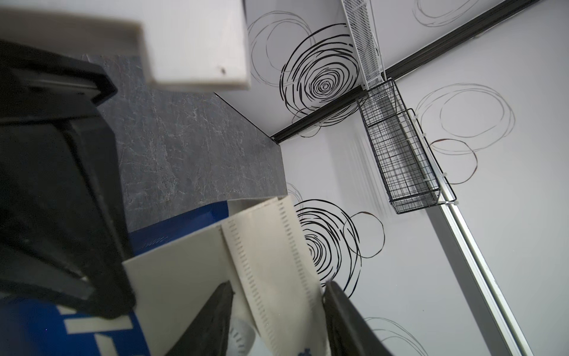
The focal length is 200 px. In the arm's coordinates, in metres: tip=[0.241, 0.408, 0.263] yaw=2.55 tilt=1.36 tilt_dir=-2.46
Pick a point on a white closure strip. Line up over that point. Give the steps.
White closure strip: pixel (275, 268)
Spot straight below the gripper: (280, 290)
Offset right in the picture: about -0.014 m
Offset up in the picture: about 0.004 m
Picture right, in the arm's axes = (cos(yaw), sin(yaw)) = (cos(2.55), sin(2.55)) = (-0.830, 0.558)
Picture up, in the arm's axes = (-sin(yaw), cos(yaw)) = (-0.558, -0.830)
Move = offset right * picture right + offset up * picture up = -0.014 * (-0.830, 0.558) + 0.004 * (-0.558, -0.830) = (0.009, -0.011) m
Target = tip + move = (0.241, 0.408) + (0.009, -0.011) = (0.250, 0.397) m
Length of the move = sqrt(0.009^2 + (-0.011)^2) = 0.014 m
Already lined up (within 0.02 m)? 0.014 < 0.02, so yes
